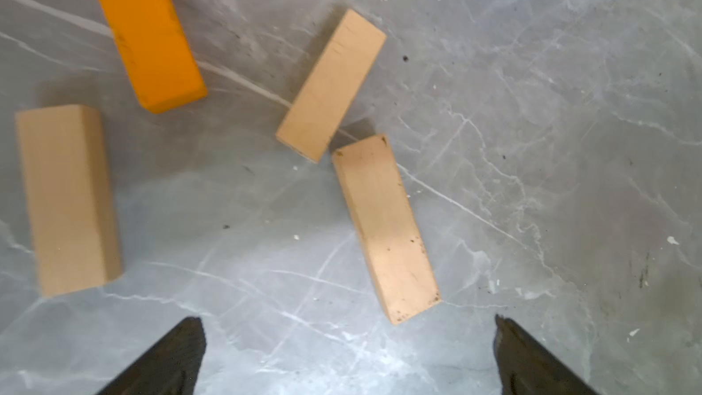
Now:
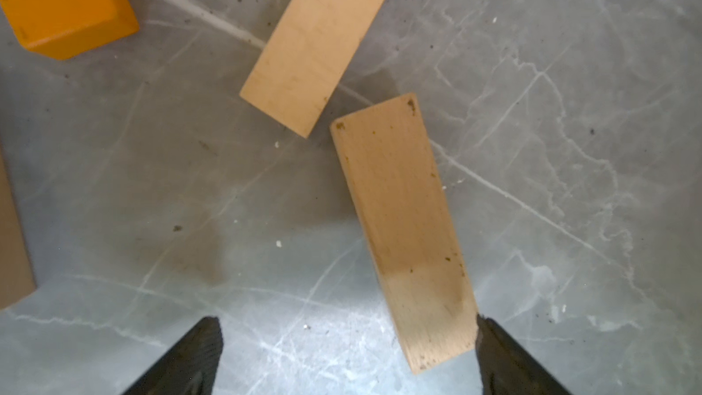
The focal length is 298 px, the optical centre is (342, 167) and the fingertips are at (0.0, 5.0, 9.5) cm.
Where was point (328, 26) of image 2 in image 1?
[331, 92]
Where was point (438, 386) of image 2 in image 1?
[413, 344]
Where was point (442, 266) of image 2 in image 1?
[409, 246]
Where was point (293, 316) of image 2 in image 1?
[306, 291]
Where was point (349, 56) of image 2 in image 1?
[344, 110]
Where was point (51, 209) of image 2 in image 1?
[139, 214]
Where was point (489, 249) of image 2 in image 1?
[442, 239]
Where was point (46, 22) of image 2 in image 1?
[159, 91]
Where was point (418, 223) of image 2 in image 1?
[391, 216]
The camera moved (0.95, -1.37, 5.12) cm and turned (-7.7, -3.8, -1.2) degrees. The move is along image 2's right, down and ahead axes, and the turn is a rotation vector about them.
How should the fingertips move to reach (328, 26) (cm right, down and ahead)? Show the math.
Match in image 1: (331, 92)
Lens distortion: small
Without the rotation = (331, 92) rotated by (7.7, 3.8, 1.2) degrees = (353, 48)
Shift in x = 353 − 328 = 25 px
Pixels from centre = 353 − 342 = 11 px
Depth = (focal length × move right − pixels from centre × move ahead) ÷ shift = (298 × 0.95 − 11 × 5.12) ÷ 25 = (283.1 − 56.32) ÷ 25 = 226.78 ÷ 25 = 9.1 cm
Right of the camera ≈ -0.4 cm
Down from the camera ≈ -4.0 cm
Offset = (right, down, depth) − fingertips = (-0.4, -4.0, 9.1) − (0.0, 5.0, 9.5) = (-0.4, -9.0, -0.4) cm
Is that point where the fingertips would close? no
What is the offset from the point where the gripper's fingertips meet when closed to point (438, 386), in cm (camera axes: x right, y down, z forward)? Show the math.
Match in image 1: (413, 344)
Lens distortion: small
Without the rotation = (413, 344) rotated by (7.7, 3.8, 1.2) degrees = (426, 298)
Shift in y = 298 − 386 = -88 px
Pixels from centre = 298 − 167 = 131 px
Depth = (focal length × move down − pixels from centre × move ahead) ÷ shift = (298 × (-1.37) − 131 × 5.12) ÷ (-88) = (-408.26 − 670.72) ÷ (-88) = -1078.98 ÷ (-88) = 12.3 cm
Right of the camera ≈ 4.0 cm
Down from the camera ≈ 8.5 cm
Offset = (right, down, depth) − fingertips = (4.0, 8.5, 12.3) − (0.0, 5.0, 9.5) = (4.0, 3.5, 2.8) cm
Is that point where the fingertips would close? no
